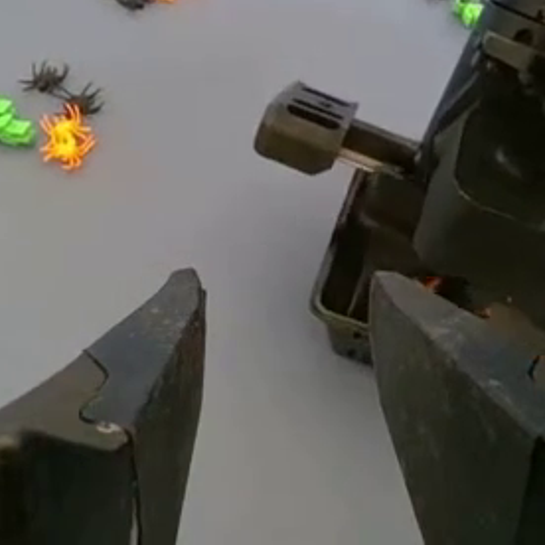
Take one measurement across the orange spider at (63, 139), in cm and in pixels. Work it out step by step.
Actual span: about 3.1 cm
Edges: (42, 151), (87, 128)
Apparent span = sqrt((87 - 42)^2 + (151 - 128)^2) = 51 px
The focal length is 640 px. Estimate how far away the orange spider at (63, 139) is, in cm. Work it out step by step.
Distance from the camera = focal length * actual span / apparent span = 640 * 3.1 / 51 = 38.9 cm
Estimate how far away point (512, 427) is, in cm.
6.0
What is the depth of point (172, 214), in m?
0.355
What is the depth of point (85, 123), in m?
0.403
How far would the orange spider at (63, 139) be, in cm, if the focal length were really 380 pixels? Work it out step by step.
Distance from the camera = focal length * actual span / apparent span = 380 * 3.1 / 51 = 23.1 cm
